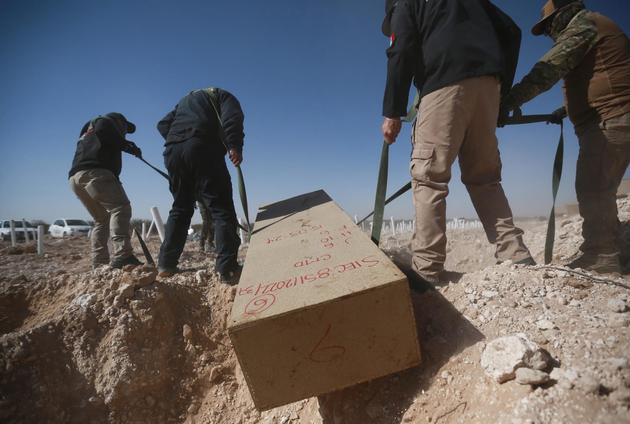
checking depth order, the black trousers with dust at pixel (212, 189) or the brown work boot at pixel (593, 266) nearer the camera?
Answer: The brown work boot sits closer.
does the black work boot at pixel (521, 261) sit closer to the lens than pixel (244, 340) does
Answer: no
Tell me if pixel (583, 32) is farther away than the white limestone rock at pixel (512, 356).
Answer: yes
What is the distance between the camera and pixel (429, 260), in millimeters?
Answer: Close to 1593 millimeters.
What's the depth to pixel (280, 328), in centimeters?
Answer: I'd estimate 108.0 centimeters.
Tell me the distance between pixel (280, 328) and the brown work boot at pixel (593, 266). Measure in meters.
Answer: That's roughly 1.704 meters.
